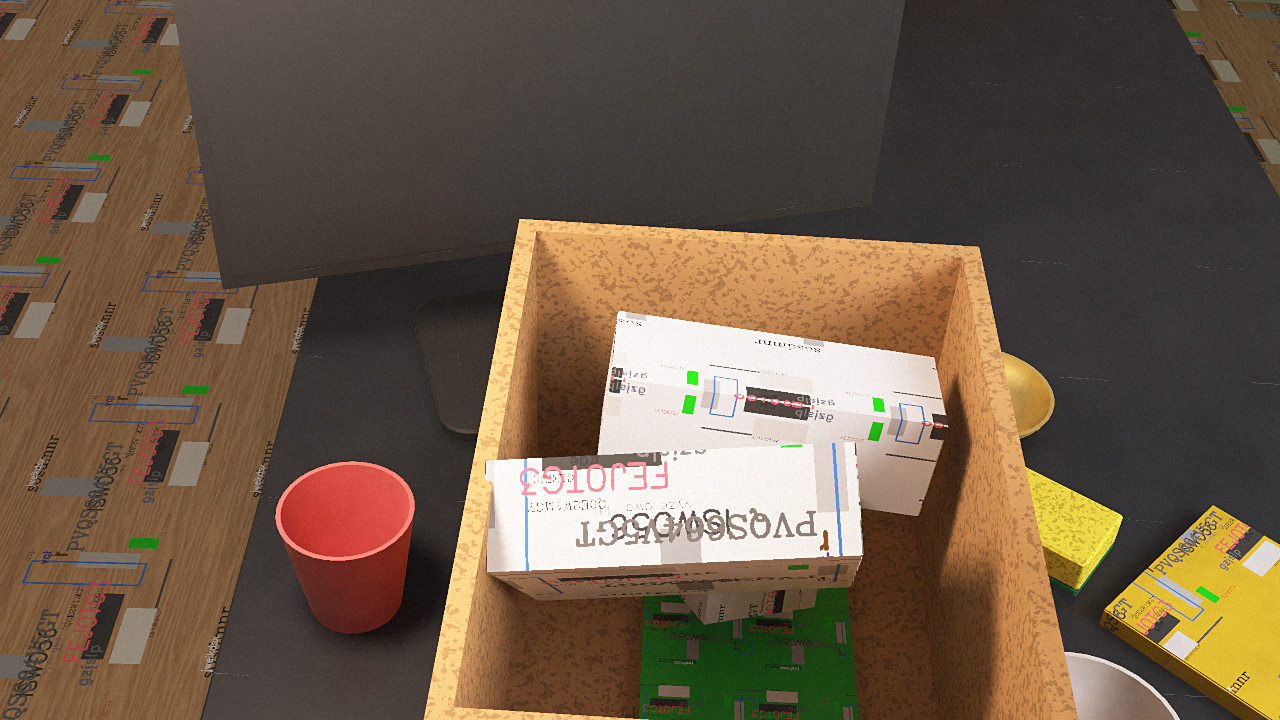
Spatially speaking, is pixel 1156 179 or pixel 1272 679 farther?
pixel 1156 179

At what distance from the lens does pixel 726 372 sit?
0.905 meters

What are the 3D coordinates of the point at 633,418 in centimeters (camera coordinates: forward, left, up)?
(90.1, 0.4, -3.5)

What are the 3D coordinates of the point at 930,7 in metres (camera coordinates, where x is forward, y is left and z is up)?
(1.713, -0.331, 0.401)

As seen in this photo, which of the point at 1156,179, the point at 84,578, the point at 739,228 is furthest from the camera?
the point at 84,578

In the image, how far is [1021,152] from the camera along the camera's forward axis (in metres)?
1.484

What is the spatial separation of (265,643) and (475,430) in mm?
233

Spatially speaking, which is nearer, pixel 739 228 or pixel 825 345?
pixel 825 345

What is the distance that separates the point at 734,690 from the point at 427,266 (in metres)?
0.517

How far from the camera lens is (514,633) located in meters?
0.996

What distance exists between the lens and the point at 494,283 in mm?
1289

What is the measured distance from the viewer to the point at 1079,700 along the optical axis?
0.950 metres

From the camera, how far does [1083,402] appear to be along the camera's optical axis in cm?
120.1

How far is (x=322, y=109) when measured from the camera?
101.7 cm

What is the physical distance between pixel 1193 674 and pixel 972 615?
207mm

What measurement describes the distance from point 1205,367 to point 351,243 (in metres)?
0.698

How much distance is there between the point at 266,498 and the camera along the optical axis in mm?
1085
